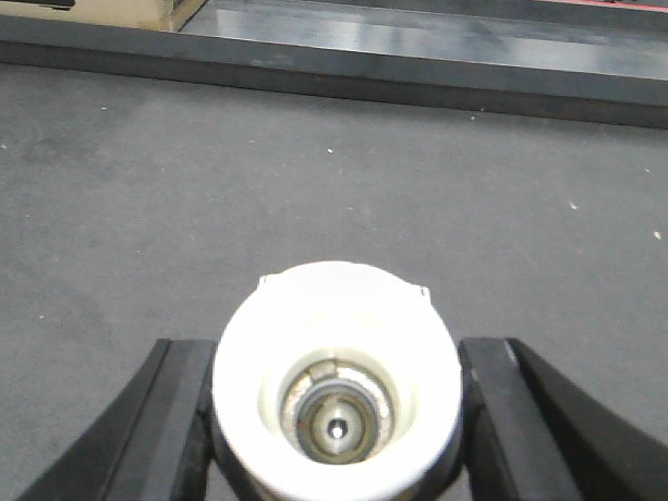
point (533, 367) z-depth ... 9.6cm
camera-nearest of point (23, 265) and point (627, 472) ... Point (627, 472)
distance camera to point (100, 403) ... 47.6cm
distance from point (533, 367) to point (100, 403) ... 46.1cm
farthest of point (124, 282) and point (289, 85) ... Point (289, 85)
